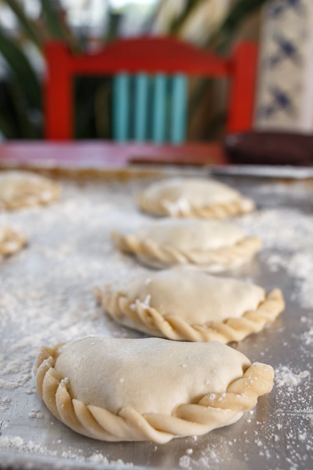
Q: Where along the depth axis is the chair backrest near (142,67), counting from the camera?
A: The chair backrest near (142,67) sits about 1365 mm away.
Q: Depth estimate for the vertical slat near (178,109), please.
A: That's 1603 mm.
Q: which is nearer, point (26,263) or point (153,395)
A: Point (153,395) sits closer.
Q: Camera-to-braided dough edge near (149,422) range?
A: 405 mm.
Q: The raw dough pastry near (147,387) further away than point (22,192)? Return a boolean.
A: False
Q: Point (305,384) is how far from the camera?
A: It's 454 mm away.
